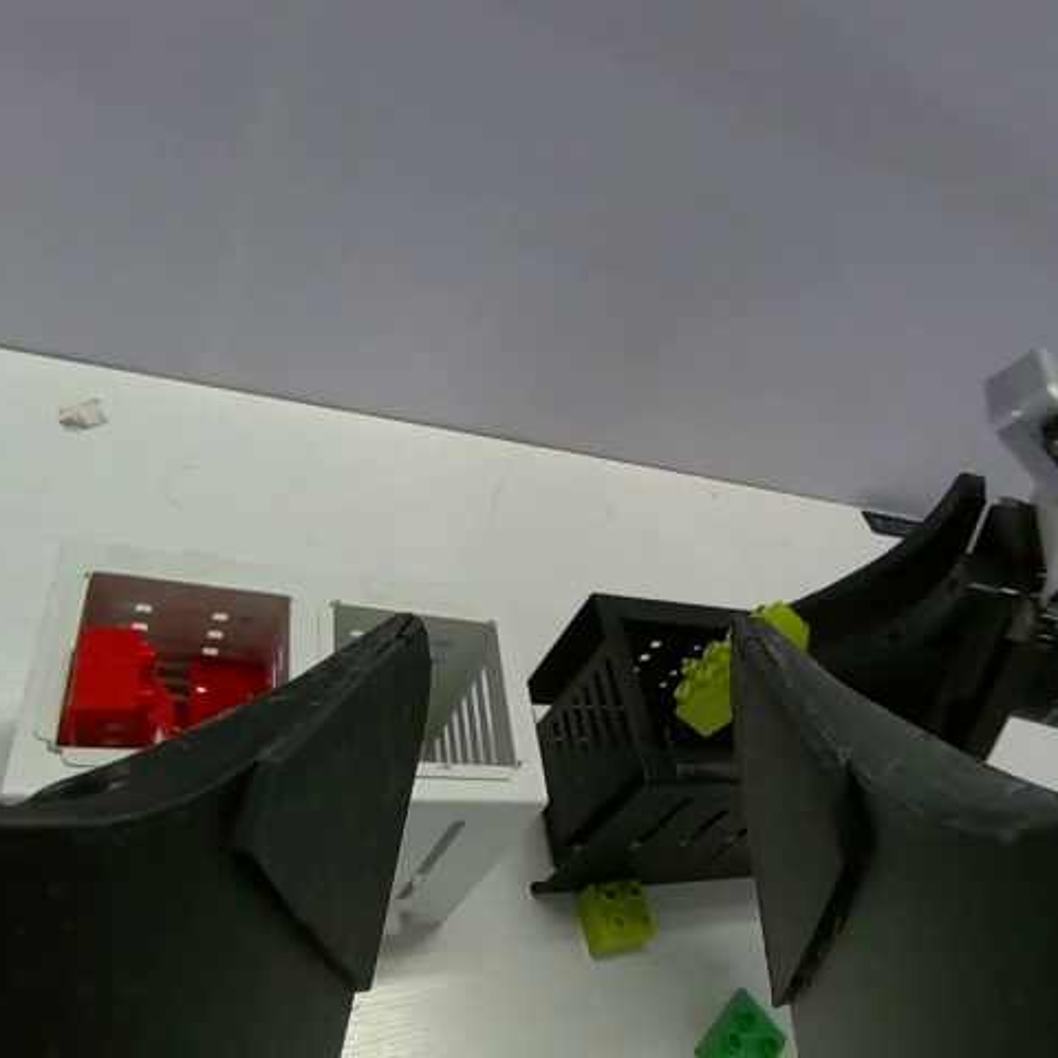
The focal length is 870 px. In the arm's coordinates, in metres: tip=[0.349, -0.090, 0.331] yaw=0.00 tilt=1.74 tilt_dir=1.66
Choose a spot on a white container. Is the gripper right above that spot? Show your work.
White container: at (479, 792)
Where the gripper would land: below the image
Offset right in the image ≈ 0.045 m
Offset up in the image ≈ 0.092 m
Image right, in the arm's axes = (cos(yaw), sin(yaw)) = (cos(0.00), sin(0.00)) = (1.000, 0.000)
Image up, in the arm's axes = (-sin(yaw), cos(yaw)) = (0.000, 1.000)
Move = offset right · image right + offset up · image up = 0.045 · (1.000, 0.000) + 0.092 · (0.000, 1.000) = (0.045, 0.092) m
Target = tip + move = (0.349, -0.090) + (0.045, 0.092) = (0.394, 0.002) m
Length of the move = √(0.045² + 0.092²) = 0.102 m
Lined up (within 0.02 m)? 0.102 ≥ 0.02, so no
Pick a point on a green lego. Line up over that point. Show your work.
Green lego: at (616, 920)
Where the gripper would land: below the image
Offset right in the image ≈ 0.163 m
Offset up in the image ≈ 0.117 m
Image right, in the arm's axes = (cos(yaw), sin(yaw)) = (cos(0.00), sin(0.00)) = (1.000, 0.000)
Image up, in the arm's axes = (-sin(yaw), cos(yaw)) = (0.000, 1.000)
Move = offset right · image right + offset up · image up = 0.163 · (1.000, 0.000) + 0.117 · (0.000, 1.000) = (0.163, 0.117) m
Target = tip + move = (0.349, -0.090) + (0.163, 0.117) = (0.512, 0.027) m
Length of the move = √(0.163² + 0.117²) = 0.201 m
Lined up already (within 0.02 m)? 0.201 ≥ 0.02, so no
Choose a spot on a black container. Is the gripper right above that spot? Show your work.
Black container: at (646, 792)
Where the gripper would land: below the image
Offset right in the image ≈ 0.125 m
Offset up in the image ≈ 0.122 m
Image right, in the arm's axes = (cos(yaw), sin(yaw)) = (cos(0.00), sin(0.00)) = (1.000, 0.000)
Image up, in the arm's axes = (-sin(yaw), cos(yaw)) = (0.000, 1.000)
Move = offset right · image right + offset up · image up = 0.125 · (1.000, 0.000) + 0.122 · (0.000, 1.000) = (0.125, 0.122) m
Target = tip + move = (0.349, -0.090) + (0.125, 0.122) = (0.474, 0.032) m
Length of the move = √(0.125² + 0.122²) = 0.175 m
Lined up (within 0.02 m)? 0.175 ≥ 0.02, so no
